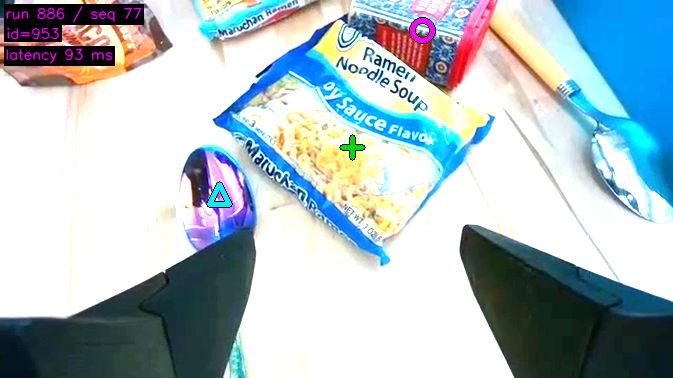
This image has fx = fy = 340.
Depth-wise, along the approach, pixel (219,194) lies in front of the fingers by 0.077 m.
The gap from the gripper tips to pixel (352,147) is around 0.086 m.
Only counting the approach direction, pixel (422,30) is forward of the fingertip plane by 0.132 m.
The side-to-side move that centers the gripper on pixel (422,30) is 0.042 m to the right.
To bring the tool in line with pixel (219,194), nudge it left.
